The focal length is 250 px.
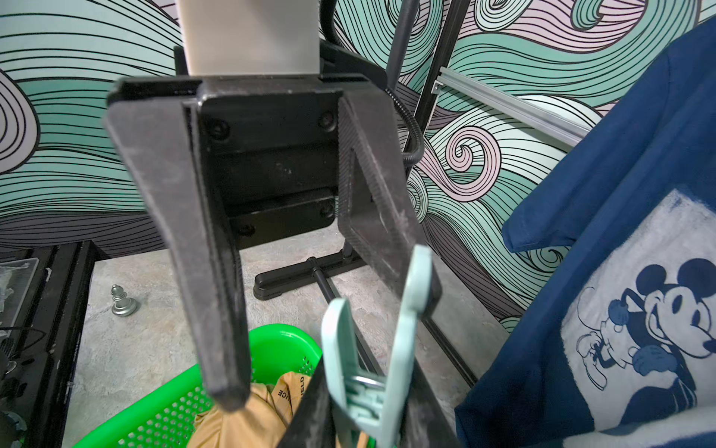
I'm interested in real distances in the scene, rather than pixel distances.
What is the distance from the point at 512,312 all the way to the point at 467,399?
0.27 meters

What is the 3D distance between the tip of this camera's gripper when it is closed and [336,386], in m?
0.02

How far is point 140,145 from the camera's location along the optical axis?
0.07 m

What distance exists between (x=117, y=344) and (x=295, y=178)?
18.06 inches

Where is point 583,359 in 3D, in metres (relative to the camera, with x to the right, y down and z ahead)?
(0.224, 0.132, 0.258)

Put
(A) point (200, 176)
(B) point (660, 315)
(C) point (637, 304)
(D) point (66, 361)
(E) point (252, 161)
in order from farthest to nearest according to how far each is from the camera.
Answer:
(D) point (66, 361) > (C) point (637, 304) > (B) point (660, 315) > (E) point (252, 161) > (A) point (200, 176)

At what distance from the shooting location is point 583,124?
1.417ft

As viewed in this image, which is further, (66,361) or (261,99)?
(66,361)

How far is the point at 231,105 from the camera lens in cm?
8.7

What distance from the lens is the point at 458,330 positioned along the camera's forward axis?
54.7 centimetres

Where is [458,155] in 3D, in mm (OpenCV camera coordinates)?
(242, -158, 647)

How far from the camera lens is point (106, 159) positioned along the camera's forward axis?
0.42m

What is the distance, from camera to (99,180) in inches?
16.86

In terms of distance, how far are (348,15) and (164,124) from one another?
0.52m

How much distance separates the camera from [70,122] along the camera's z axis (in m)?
0.37

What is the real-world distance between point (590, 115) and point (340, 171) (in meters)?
0.51

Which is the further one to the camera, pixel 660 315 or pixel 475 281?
pixel 475 281

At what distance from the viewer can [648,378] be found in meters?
0.20

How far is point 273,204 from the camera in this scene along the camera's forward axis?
11.8 centimetres

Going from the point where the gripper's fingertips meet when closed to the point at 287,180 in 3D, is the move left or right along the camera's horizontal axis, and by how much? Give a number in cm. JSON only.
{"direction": "left", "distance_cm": 3.6}

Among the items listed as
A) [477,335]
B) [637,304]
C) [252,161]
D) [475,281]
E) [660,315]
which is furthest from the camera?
[475,281]

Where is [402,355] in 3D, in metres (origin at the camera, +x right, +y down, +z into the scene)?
(0.010, 0.034, 0.068)

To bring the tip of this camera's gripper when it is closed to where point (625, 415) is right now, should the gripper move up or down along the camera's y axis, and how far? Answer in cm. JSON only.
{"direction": "down", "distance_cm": 9.7}

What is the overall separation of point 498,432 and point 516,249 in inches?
9.60

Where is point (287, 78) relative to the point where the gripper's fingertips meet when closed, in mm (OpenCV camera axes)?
(-34, -107, 12)

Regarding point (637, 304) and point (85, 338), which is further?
point (85, 338)

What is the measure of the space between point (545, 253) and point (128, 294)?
2.543 ft
